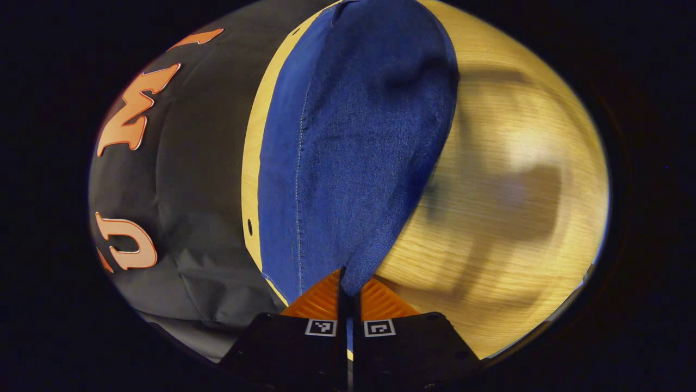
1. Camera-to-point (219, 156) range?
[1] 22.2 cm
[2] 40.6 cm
2
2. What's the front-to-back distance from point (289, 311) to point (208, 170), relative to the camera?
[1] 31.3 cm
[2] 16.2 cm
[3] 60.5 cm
1
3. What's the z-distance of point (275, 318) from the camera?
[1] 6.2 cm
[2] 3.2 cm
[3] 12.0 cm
1
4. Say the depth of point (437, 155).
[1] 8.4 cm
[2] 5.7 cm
1
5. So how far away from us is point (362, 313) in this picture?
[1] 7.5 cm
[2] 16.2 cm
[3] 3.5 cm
1
